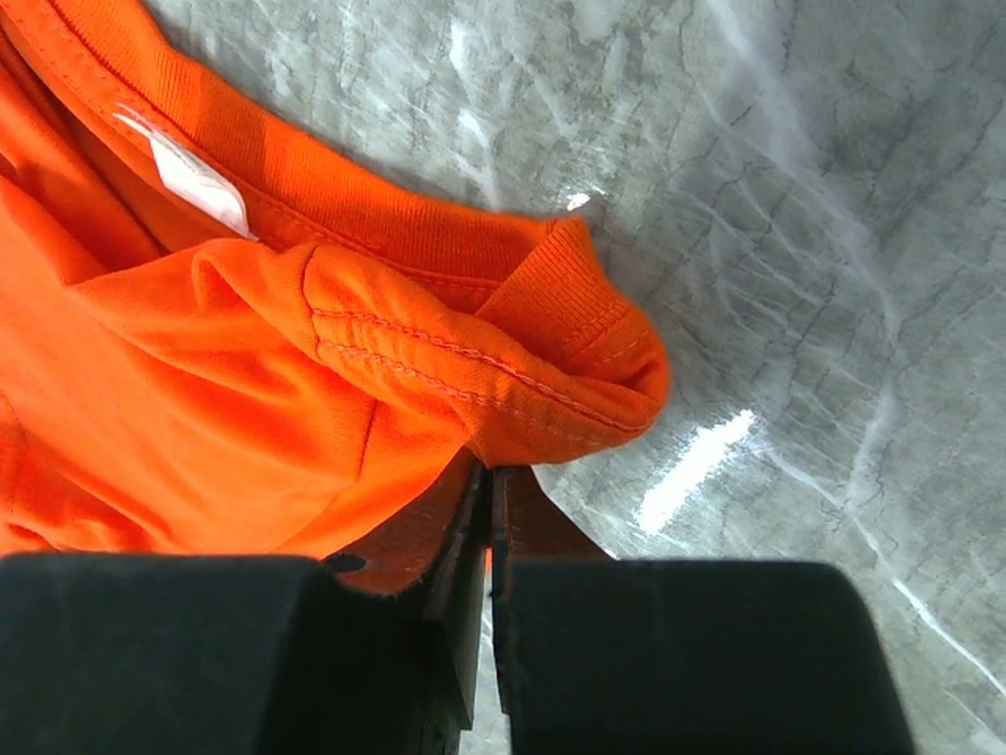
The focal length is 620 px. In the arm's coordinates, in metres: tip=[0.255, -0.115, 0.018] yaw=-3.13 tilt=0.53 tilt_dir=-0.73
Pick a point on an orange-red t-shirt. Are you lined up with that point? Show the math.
Orange-red t-shirt: at (214, 392)
Where the gripper would land: (510, 429)
Gap right in the image ≈ -0.079 m
Gap up in the image ≈ 0.003 m
Image right, in the arm's axes = (cos(yaw), sin(yaw)) = (cos(-3.13), sin(-3.13)) = (-1.000, -0.012)
Image up, in the arm's axes = (-sin(yaw), cos(yaw)) = (0.012, -1.000)
Move = gap right × image right + gap up × image up = -0.079 × (-1.000, -0.012) + 0.003 × (0.012, -1.000) = (0.079, -0.002) m
Goal = tip + move = (0.255, -0.115) + (0.079, -0.002) = (0.334, -0.117) m
Length of the move = √(0.079² + (-0.002)²) = 0.079 m
Lined up (within 0.02 m)? 0.079 ≥ 0.02, so no
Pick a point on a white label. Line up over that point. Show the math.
White label: at (186, 176)
Where the gripper would land: (510, 429)
Gap right in the image ≈ -0.073 m
Gap up in the image ≈ 0.060 m
Image right, in the arm's axes = (cos(yaw), sin(yaw)) = (cos(-3.13), sin(-3.13)) = (-1.000, -0.012)
Image up, in the arm's axes = (-sin(yaw), cos(yaw)) = (0.012, -1.000)
Move = gap right × image right + gap up × image up = -0.073 × (-1.000, -0.012) + 0.060 × (0.012, -1.000) = (0.074, -0.059) m
Goal = tip + move = (0.255, -0.115) + (0.074, -0.059) = (0.329, -0.174) m
Length of the move = √(0.074² + (-0.059)²) = 0.095 m
Lined up to begin with (within 0.02 m)? 0.095 ≥ 0.02, so no
